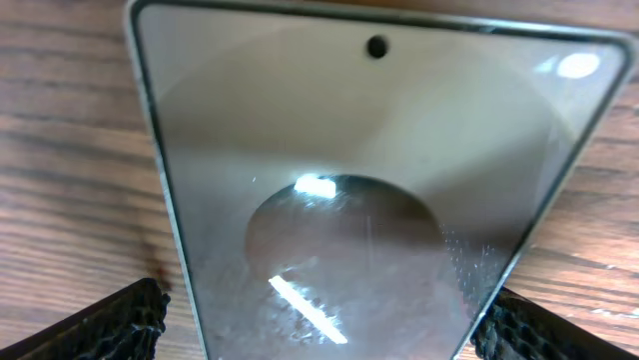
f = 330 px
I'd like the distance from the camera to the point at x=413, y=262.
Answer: The point at x=413, y=262 has a depth from the camera of 8 cm.
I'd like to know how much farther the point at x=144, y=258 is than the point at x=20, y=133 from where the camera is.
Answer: From the viewpoint, the point at x=144, y=258 is farther than the point at x=20, y=133 by approximately 2 cm.
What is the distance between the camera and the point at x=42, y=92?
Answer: The z-distance from the camera to the point at x=42, y=92 is 7 cm.
